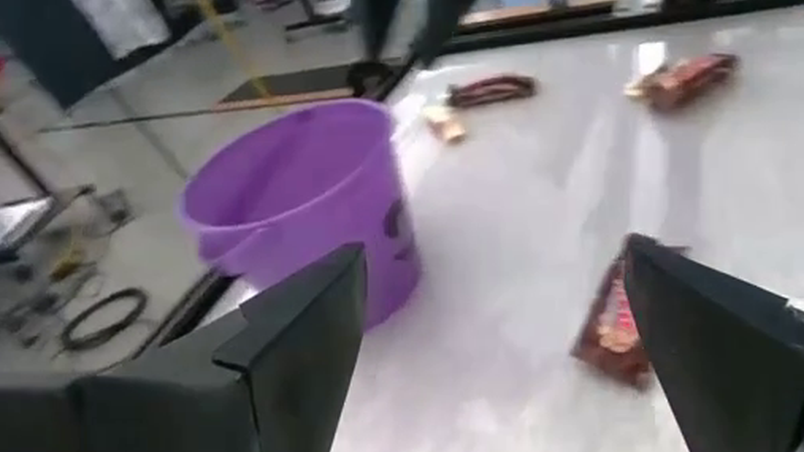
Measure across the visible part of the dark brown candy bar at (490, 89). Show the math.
Real size ≈ 9.9 cm
Edges: (447, 97), (534, 82)
Size in pixels = √((534 - 447)² + (97 - 82)²) = 88 px
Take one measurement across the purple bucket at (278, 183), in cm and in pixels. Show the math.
Real size ≈ 12.1 cm
Edges: (198, 244), (404, 204)
Size in pixels = √((404 - 198)² + (244 - 204)²) = 210 px
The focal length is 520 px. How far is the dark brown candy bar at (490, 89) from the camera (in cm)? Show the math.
Distance from the camera = focal length · real size / size in pixels = 520 · 9.9 / 88 = 58.5 cm
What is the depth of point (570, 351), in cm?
28.9
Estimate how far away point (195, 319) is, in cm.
40.2
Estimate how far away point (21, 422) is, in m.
0.035
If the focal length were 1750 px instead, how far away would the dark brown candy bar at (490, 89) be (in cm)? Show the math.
Distance from the camera = focal length · real size / size in pixels = 1750 · 9.9 / 88 = 196.9 cm
